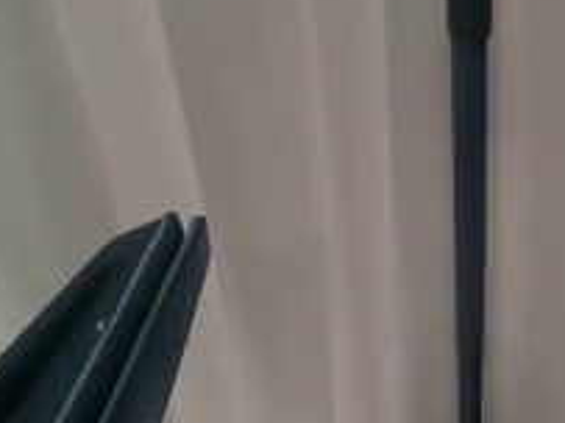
1. What's the depth to the point at (x=93, y=193)?
929 mm.
2. What's the depth to the point at (x=221, y=293)?
977 mm.
3. What's the depth to the point at (x=196, y=23)?
806 mm.
4. What's the depth to the point at (x=157, y=101)?
856 mm.
5. What's the depth to the point at (x=321, y=307)?
984 mm.
6. What's the depth to the point at (x=51, y=126)?
890 mm.
7. What's the z-distance of the point at (x=154, y=137) from the camera?
880 mm.
